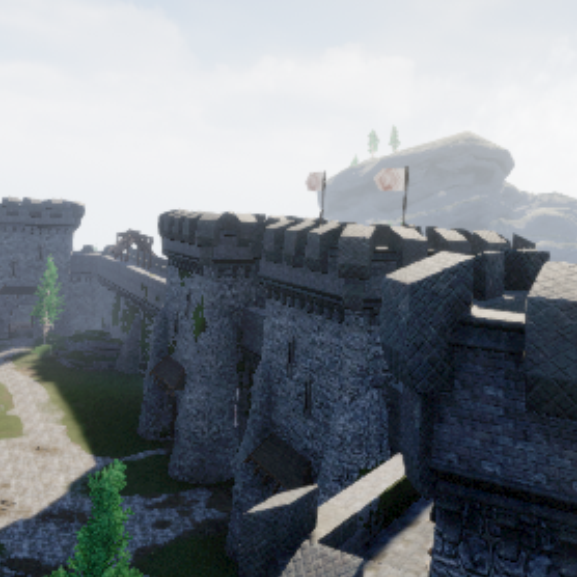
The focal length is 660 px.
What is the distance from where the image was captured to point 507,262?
620 inches

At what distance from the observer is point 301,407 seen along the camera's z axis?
114 ft

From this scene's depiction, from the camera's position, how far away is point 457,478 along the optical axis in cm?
1184

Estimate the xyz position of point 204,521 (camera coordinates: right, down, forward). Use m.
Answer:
(-4.35, 12.83, 43.08)

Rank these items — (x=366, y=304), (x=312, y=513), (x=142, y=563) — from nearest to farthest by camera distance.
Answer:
(x=312, y=513), (x=366, y=304), (x=142, y=563)

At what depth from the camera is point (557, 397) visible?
10347 millimetres

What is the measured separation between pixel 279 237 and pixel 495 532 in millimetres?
24957

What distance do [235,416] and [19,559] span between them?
14.9 meters

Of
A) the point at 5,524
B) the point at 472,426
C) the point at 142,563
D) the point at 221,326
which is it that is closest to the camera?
the point at 472,426

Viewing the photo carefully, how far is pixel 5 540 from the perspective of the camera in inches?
1571

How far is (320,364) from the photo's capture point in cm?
3302

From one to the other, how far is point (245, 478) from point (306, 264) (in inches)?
488

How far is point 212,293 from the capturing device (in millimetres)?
48478

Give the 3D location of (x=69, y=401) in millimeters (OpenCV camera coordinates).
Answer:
(-18449, 9050, 64795)

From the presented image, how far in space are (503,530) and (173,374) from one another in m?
41.8

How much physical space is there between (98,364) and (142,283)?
958 centimetres

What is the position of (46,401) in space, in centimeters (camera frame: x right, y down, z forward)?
(-2029, 896, 6465)

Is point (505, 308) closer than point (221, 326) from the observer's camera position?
Yes

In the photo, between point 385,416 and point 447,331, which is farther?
point 385,416

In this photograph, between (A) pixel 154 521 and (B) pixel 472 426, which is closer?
(B) pixel 472 426

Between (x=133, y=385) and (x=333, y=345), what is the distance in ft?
141

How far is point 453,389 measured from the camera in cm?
1174

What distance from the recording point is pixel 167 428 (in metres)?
55.3
